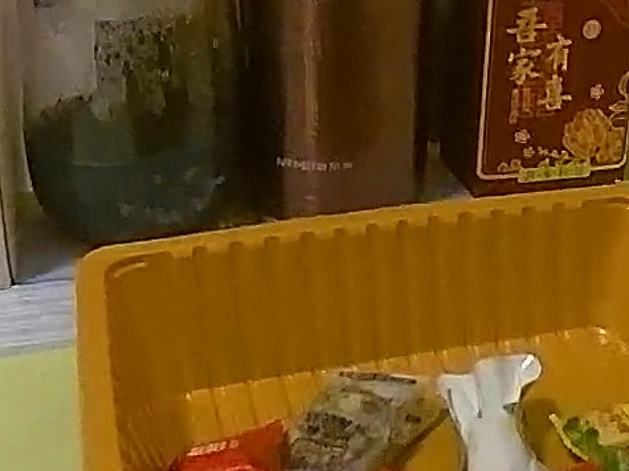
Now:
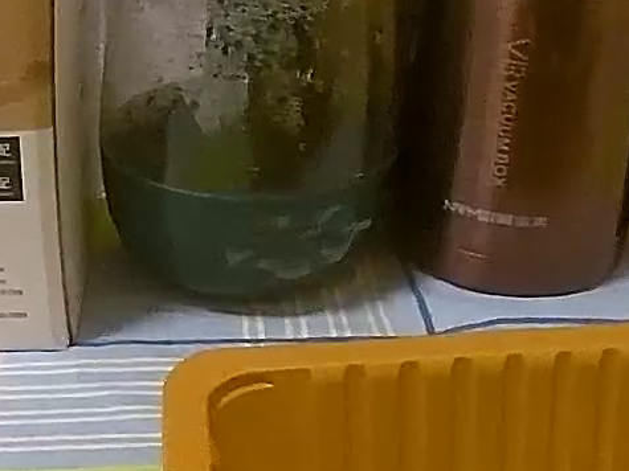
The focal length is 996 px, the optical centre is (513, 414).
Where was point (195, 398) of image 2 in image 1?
[95, 278]
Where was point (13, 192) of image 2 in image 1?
out of view
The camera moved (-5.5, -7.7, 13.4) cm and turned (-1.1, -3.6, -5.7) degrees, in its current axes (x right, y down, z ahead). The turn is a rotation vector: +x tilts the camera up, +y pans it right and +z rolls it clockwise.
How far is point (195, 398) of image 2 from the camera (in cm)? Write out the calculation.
Same point in image 1: (95, 278)
Lens distortion: too large to triangulate
Depth by eye ≈ 25.5 cm
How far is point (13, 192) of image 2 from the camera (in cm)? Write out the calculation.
Same point in image 1: out of view, so can't triangulate
Depth by eye ≈ 31.3 cm
